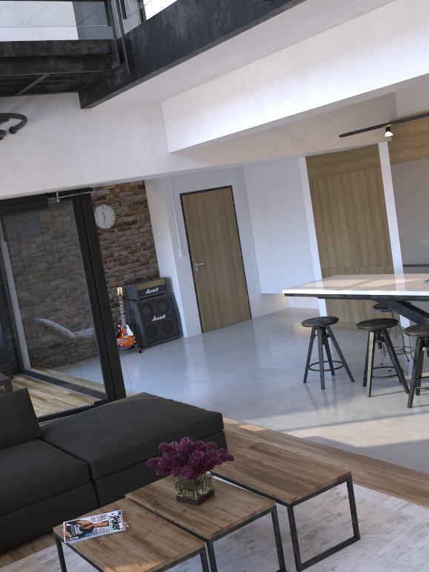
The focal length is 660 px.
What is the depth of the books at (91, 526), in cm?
303.1
